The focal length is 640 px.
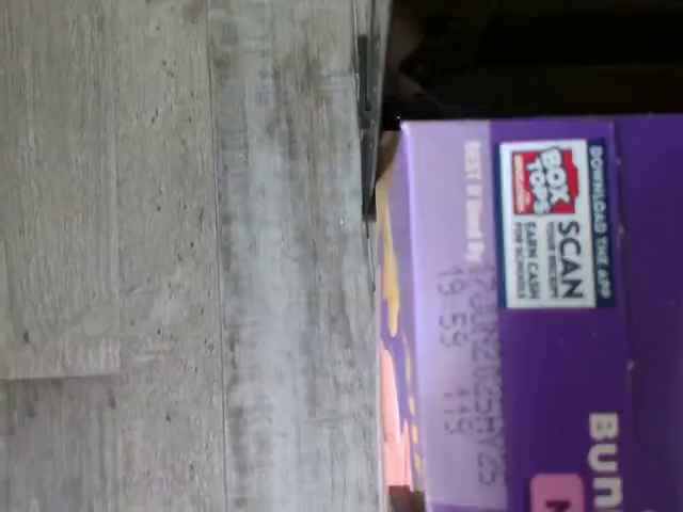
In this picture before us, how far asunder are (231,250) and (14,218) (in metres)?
0.125

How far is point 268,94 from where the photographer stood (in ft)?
1.245

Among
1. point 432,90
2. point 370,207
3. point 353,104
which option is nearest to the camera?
point 432,90

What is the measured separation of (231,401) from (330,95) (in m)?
0.186

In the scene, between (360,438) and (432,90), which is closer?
(432,90)

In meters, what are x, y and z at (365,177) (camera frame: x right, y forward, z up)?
(0.008, 0.363, 0.051)

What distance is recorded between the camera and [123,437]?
362mm

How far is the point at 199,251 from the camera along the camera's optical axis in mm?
371

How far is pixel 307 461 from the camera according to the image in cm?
36.2

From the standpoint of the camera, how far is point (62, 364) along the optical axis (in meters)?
0.365

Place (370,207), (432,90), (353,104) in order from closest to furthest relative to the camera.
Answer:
1. (432,90)
2. (370,207)
3. (353,104)

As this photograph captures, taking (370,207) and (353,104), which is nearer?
(370,207)

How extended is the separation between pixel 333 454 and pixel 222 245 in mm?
135

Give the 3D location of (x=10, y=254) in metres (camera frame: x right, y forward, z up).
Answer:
(-0.195, 0.371, 0.007)

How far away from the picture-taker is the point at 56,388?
36.4 cm

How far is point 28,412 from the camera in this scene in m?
0.363

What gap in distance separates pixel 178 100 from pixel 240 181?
60 mm

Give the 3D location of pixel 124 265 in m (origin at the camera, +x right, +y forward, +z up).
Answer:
(-0.130, 0.370, 0.001)

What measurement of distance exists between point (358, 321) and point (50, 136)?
208 mm

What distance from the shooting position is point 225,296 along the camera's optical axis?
0.369 meters

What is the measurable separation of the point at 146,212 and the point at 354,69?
148 millimetres

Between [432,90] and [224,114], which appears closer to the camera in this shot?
[432,90]

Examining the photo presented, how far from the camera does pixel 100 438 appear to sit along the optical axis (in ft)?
1.188
